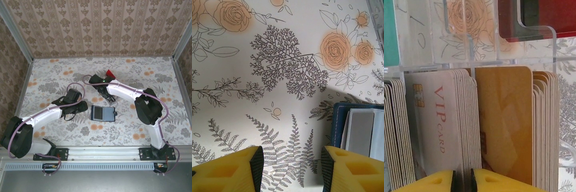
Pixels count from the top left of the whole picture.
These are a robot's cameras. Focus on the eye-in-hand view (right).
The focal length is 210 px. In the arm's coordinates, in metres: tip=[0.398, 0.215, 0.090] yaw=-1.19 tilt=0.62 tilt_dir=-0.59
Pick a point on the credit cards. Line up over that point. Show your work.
Credit cards: at (440, 126)
Where the gripper would land: (463, 179)
Gap right in the image ≈ -0.008 m
Gap up in the image ≈ 0.024 m
Image right, in the arm's axes = (cos(yaw), sin(yaw)) = (cos(-1.19), sin(-1.19)) = (0.372, -0.928)
Image up, in the arm's axes = (-sin(yaw), cos(yaw)) = (0.928, 0.372)
Move = gap right × image right + gap up × image up = -0.008 × (0.372, -0.928) + 0.024 × (0.928, 0.372) = (0.019, 0.016) m
Target = tip + move = (0.398, 0.215) + (0.019, 0.016) = (0.417, 0.231) m
Length of the move = √(0.019² + 0.016²) = 0.025 m
Lined up before the move (within 0.02 m)? 0.025 ≥ 0.02, so no
